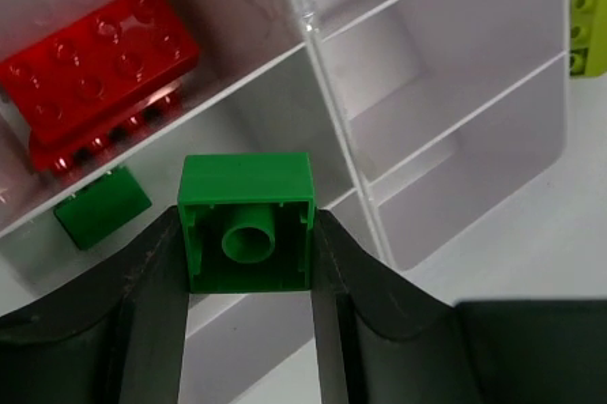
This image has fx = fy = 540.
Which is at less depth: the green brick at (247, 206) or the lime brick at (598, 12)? the green brick
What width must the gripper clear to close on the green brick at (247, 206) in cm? 3.1 cm
